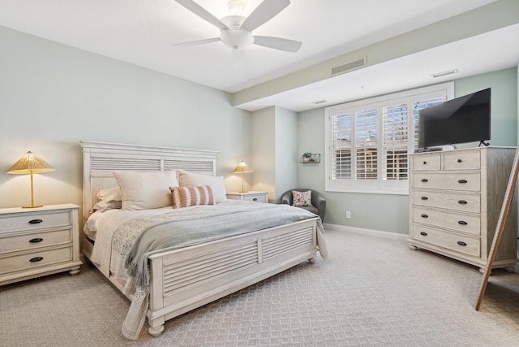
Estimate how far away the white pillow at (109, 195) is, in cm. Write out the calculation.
Edges: (97, 195), (121, 193)
Physical span: about 28.5 cm
Span in the image = sqrt((121 - 97)^2 + (195 - 193)^2) = 24 px
Focal length: about 260 px
Distance = focal length * physical span / span in the image = 260 * 28.5 / 24 = 308.8 cm
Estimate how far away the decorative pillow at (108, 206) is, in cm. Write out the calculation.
Edges: (93, 206), (121, 205)
Physical span: about 33.4 cm
Span in the image = sqrt((121 - 93)^2 + (206 - 205)^2) = 28 px
Distance = focal length * physical span / span in the image = 260 * 33.4 / 28 = 310.1 cm
